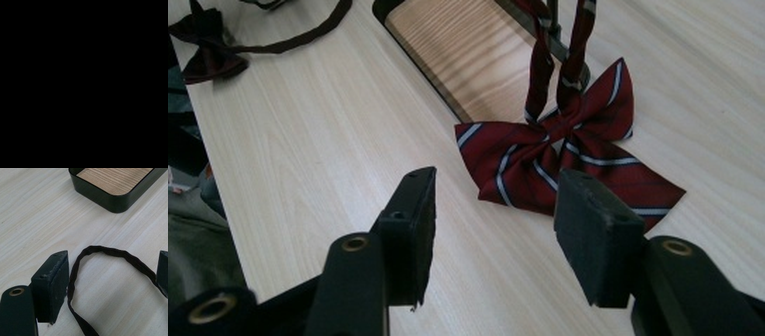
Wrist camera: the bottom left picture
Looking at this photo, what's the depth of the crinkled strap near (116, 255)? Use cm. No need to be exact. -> 17 centimetres
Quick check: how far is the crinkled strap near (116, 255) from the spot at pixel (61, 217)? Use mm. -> 93 millimetres
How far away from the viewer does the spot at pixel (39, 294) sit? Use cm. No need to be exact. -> 7 centimetres
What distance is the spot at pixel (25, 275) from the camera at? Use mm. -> 179 millimetres
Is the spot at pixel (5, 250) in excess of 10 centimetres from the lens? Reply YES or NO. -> YES
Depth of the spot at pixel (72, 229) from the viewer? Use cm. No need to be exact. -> 20 centimetres
